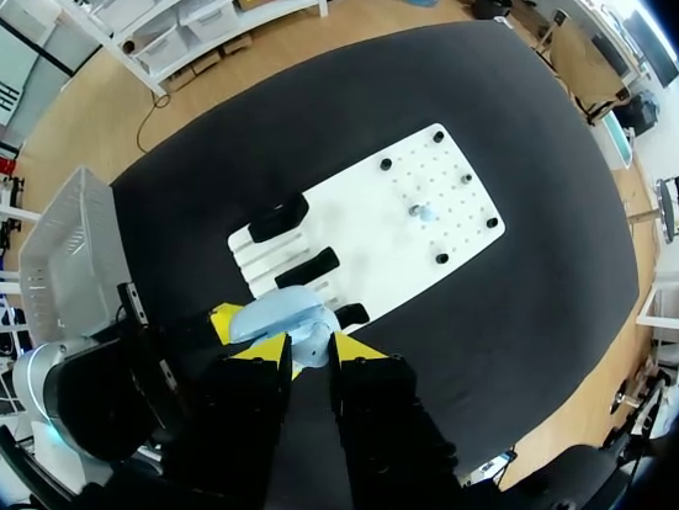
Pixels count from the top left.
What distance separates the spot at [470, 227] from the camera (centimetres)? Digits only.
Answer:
27.4
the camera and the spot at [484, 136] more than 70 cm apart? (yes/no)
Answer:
No
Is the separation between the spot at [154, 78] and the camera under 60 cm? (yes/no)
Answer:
No
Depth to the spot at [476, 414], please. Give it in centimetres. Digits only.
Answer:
26.3
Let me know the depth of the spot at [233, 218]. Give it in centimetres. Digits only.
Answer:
28.8
